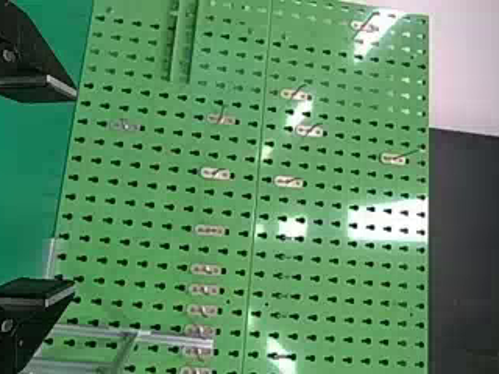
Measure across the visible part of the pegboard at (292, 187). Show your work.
Actual span ≈ 98.9 cm
Edge pixels: (64, 187), (426, 187)
Span in the image = 426 - 64 = 362 px
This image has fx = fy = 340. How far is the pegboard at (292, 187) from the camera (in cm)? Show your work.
Distance from the camera = focal length × actual span / span in the image = 340 × 98.9 / 362 = 92.9 cm
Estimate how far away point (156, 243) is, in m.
0.85
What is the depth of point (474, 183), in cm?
104.2
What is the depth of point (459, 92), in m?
1.08
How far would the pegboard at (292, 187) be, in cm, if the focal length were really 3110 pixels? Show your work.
Distance from the camera = focal length × actual span / span in the image = 3110 × 98.9 / 362 = 849.7 cm
